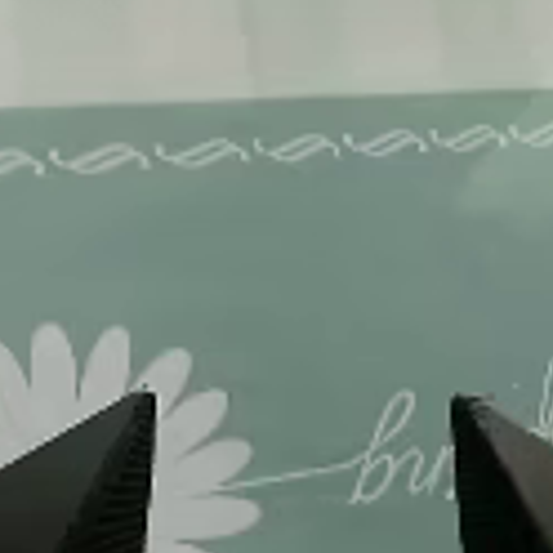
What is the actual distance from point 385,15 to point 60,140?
13.1cm

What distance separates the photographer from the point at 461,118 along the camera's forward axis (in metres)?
0.404

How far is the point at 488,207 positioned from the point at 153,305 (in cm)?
13.4

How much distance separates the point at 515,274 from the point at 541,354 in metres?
0.032

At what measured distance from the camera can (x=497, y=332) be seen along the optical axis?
39.9 centimetres

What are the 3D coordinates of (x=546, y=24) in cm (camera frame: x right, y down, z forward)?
(10.7, -10.0, 42.1)

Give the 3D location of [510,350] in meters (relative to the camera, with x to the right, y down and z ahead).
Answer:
(0.088, 0.028, 0.401)

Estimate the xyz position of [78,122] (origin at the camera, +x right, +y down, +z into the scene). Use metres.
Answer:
(-0.065, -0.051, 0.355)

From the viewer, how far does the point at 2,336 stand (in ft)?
1.113

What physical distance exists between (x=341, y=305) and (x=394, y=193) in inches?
1.85

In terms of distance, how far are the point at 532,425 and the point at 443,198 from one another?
3.62 inches

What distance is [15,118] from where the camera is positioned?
34.9 centimetres

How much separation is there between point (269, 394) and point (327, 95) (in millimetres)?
109

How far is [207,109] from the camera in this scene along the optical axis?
371 millimetres

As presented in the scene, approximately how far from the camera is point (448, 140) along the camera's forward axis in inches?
15.79

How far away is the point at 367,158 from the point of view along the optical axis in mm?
389

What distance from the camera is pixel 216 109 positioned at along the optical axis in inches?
14.64

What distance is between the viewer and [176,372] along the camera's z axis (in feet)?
1.170
